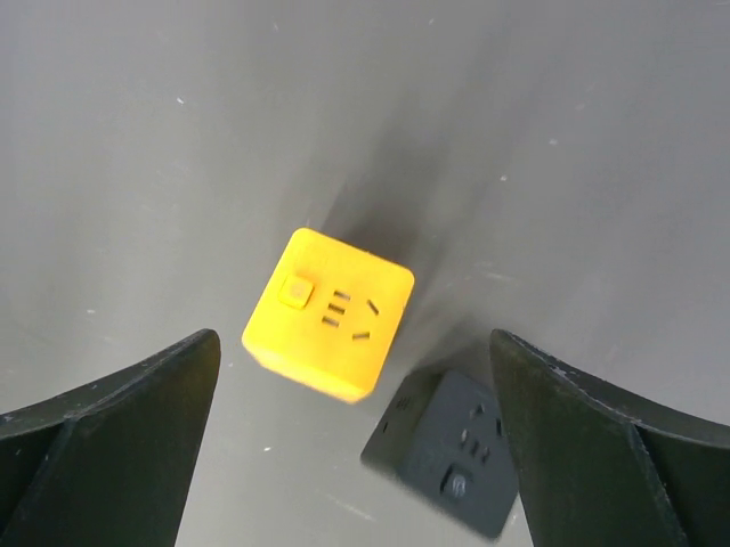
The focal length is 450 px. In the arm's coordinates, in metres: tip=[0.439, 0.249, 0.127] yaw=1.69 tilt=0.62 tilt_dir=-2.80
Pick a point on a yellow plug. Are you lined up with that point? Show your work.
Yellow plug: pixel (323, 324)
Going straight down, the gripper lands at: (371, 295)
Error right in the picture: about -0.019 m
Error up in the picture: about -0.011 m
Picture right, in the arm's axes = (cos(yaw), sin(yaw)) = (cos(1.69), sin(1.69)) = (-0.119, 0.993)
Picture up, in the arm's axes = (-sin(yaw), cos(yaw)) = (-0.993, -0.119)
Move = error right * picture right + error up * picture up = -0.019 * (-0.119, 0.993) + (-0.011) * (-0.993, -0.119) = (0.013, -0.018) m
Goal = tip + move = (0.439, 0.249) + (0.013, -0.018) = (0.452, 0.231) m
Length of the move = sqrt(0.013^2 + (-0.018)^2) = 0.022 m
Lined up (within 0.02 m)? 0.022 >= 0.02, so no
